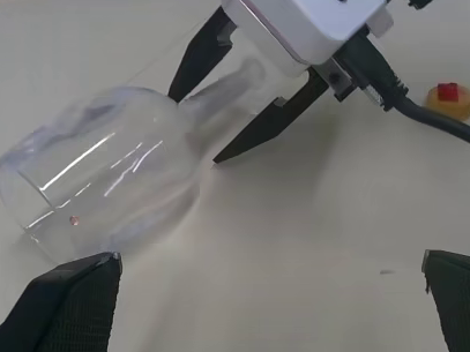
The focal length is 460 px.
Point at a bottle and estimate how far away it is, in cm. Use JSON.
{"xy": [76, 199], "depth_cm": 21.9}
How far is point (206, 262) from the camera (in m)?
0.229
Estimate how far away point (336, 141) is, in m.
0.295
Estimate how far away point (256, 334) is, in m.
0.195
